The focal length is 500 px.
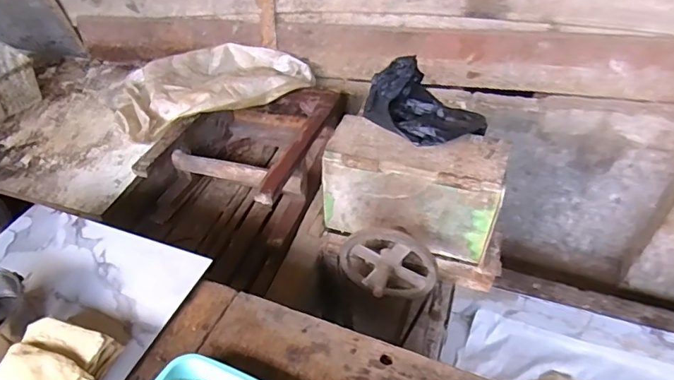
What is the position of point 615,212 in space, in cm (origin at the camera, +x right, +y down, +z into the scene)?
(92.7, 8.1, 184.3)

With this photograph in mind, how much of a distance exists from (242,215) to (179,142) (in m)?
0.303

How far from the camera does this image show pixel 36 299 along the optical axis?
85.0 cm

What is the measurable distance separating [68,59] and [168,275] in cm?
161.8

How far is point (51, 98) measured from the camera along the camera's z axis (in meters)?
1.870

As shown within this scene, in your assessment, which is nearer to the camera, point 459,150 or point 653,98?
point 459,150

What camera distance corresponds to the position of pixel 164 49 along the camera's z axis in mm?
1981

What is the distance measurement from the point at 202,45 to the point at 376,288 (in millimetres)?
1322

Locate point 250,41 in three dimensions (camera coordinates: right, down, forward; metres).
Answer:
(-0.320, -0.540, 1.832)

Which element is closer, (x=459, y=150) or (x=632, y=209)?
(x=459, y=150)

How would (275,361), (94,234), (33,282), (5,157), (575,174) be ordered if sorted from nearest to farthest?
(275,361) → (33,282) → (94,234) → (5,157) → (575,174)

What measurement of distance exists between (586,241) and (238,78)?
1.380 meters

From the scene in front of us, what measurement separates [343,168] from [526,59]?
2.947ft

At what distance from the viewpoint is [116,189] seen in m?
1.394

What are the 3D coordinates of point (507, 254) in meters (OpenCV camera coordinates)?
(0.670, 0.263, 2.110)

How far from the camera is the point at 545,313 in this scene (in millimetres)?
1629

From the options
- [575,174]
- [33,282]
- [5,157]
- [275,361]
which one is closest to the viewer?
[275,361]

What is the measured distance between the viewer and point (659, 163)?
168.6 centimetres

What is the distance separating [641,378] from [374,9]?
4.554 ft

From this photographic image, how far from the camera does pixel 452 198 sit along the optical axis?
1.074 meters

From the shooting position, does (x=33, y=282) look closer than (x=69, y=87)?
Yes

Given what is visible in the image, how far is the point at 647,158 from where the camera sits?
5.563ft

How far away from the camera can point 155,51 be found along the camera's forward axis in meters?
1.979
